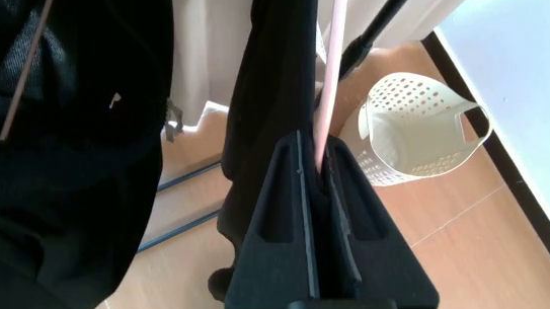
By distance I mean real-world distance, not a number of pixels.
how far apart point (396, 94) and point (485, 216)
Answer:
0.69 m
Depth reading at point (396, 94)?
Answer:
1.24 m
what depth is point (466, 3) at
Answer:
1.30 m
